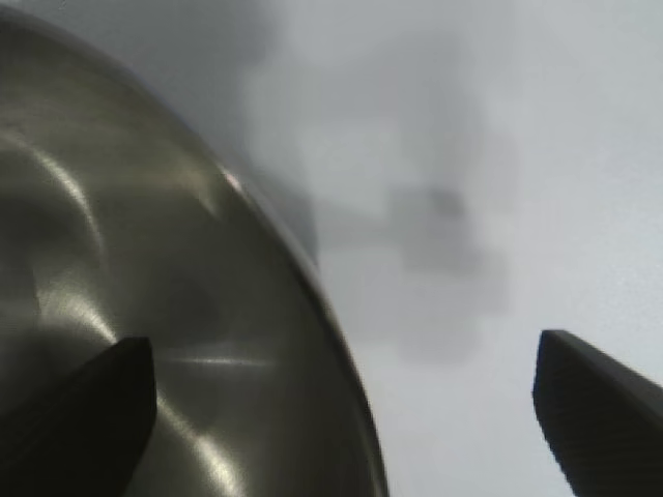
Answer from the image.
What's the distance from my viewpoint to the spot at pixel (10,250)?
20.5 cm
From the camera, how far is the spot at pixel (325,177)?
19.7 cm
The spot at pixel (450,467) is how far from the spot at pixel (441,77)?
14.3 cm
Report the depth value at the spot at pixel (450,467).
19.9 cm
